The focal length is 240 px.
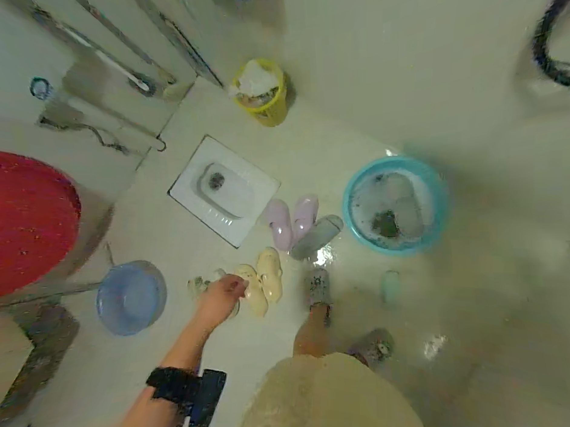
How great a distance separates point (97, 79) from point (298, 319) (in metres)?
1.343

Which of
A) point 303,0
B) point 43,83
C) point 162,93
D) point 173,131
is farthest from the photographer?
point 173,131

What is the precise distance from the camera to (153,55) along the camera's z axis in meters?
1.122

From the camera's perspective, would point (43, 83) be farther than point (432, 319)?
No

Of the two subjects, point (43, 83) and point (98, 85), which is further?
point (98, 85)

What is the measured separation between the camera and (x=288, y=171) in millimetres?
1240

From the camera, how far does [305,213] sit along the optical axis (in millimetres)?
1172

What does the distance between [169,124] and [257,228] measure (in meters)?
0.855

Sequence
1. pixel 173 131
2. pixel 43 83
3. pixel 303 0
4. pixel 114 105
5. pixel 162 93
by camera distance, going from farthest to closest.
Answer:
1. pixel 173 131
2. pixel 162 93
3. pixel 114 105
4. pixel 303 0
5. pixel 43 83

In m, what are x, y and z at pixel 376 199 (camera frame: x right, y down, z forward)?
(0.395, -0.059, 1.036)

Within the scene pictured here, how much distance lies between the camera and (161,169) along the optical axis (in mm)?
1477

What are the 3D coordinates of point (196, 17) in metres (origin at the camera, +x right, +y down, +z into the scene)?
(-0.319, -0.706, 0.870)

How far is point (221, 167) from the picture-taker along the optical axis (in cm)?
143.9

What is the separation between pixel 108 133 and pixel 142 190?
12.30 inches

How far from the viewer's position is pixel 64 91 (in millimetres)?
892

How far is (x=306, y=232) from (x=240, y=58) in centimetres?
81.0

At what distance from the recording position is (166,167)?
4.904 ft

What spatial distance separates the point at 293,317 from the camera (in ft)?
3.726

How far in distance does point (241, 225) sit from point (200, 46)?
886 millimetres

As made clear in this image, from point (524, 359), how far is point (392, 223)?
1.847 feet

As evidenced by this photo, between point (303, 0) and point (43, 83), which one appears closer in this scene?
point (43, 83)

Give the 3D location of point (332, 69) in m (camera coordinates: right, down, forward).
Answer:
(0.207, -0.624, 1.045)

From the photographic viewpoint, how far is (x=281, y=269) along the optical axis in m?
1.163
